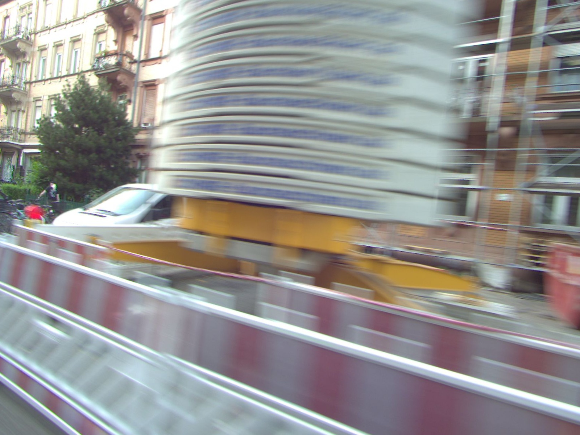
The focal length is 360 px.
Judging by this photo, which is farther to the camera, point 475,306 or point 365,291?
point 475,306

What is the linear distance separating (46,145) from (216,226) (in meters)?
16.6

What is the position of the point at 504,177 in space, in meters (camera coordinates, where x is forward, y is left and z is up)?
(10.99, -6.44, 1.16)

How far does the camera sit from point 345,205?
3.26 metres

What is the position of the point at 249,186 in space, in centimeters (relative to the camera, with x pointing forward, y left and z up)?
(341, 39, 29)

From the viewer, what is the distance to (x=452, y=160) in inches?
138

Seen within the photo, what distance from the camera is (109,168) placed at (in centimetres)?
1774

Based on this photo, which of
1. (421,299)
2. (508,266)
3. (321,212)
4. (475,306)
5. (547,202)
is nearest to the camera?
(321,212)

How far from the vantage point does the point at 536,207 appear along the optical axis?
10613 mm

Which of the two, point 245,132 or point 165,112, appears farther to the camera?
point 165,112

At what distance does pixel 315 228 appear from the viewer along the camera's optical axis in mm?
3379

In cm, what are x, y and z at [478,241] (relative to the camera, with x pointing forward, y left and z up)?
(1119, -579, -72)

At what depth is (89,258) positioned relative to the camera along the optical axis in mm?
3855

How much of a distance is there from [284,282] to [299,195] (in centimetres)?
229

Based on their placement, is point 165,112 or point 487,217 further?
point 487,217

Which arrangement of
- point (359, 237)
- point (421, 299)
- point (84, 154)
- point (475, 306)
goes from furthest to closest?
point (84, 154)
point (421, 299)
point (475, 306)
point (359, 237)

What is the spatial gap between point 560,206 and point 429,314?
270 inches

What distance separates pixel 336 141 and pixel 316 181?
1.29 ft

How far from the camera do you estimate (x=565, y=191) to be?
30.8ft

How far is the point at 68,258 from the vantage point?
404cm

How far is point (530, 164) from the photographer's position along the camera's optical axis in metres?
9.81

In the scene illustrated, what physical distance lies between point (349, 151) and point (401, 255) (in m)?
9.60

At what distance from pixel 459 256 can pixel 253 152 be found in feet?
30.4
